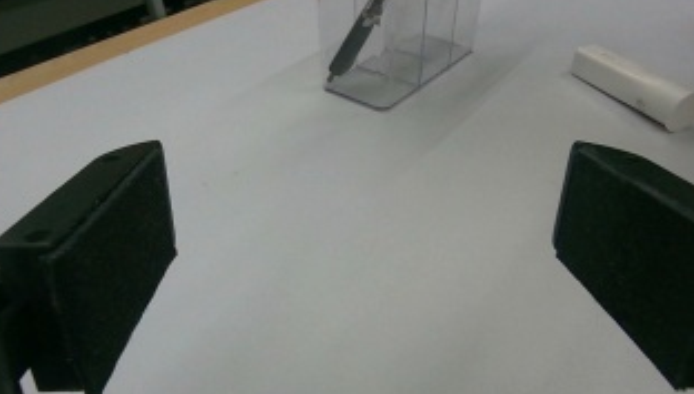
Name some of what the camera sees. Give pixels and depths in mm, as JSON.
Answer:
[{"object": "box", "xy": [639, 87], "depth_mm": 311}]

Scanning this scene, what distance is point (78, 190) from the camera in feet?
0.26

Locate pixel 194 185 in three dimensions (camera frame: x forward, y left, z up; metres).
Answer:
(0.277, 0.088, 0.007)

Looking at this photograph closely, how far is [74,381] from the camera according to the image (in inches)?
2.80

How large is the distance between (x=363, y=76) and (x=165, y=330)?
209 mm

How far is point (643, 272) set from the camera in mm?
81

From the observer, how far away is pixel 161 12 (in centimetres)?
180.0

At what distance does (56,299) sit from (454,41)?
34.9 centimetres

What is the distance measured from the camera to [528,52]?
39.5 cm

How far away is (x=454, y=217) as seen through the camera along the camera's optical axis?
0.25 m

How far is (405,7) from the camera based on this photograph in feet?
0.97

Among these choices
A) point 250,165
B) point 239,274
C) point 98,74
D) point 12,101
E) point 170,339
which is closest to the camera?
point 170,339

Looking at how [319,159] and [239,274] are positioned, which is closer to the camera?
[239,274]

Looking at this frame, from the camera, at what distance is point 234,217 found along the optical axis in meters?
0.26

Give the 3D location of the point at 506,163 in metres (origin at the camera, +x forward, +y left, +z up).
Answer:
(0.284, -0.092, 0.020)

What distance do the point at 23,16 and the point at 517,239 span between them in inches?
71.39

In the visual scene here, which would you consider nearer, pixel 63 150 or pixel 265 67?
pixel 63 150

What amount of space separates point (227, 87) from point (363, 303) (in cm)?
22.7
